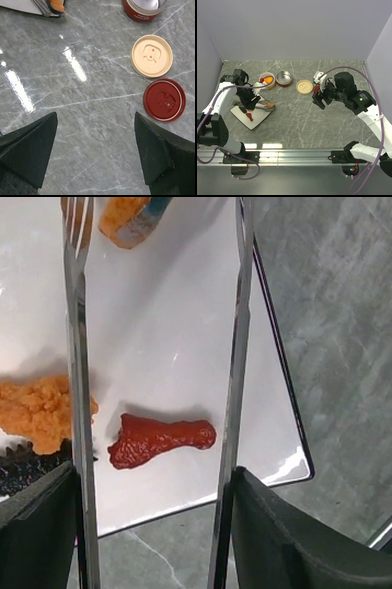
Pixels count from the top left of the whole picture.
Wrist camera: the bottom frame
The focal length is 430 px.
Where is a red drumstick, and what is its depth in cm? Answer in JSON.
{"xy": [158, 441], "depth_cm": 24.8}
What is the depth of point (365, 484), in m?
0.31
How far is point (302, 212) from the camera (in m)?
0.22
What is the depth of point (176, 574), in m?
0.34
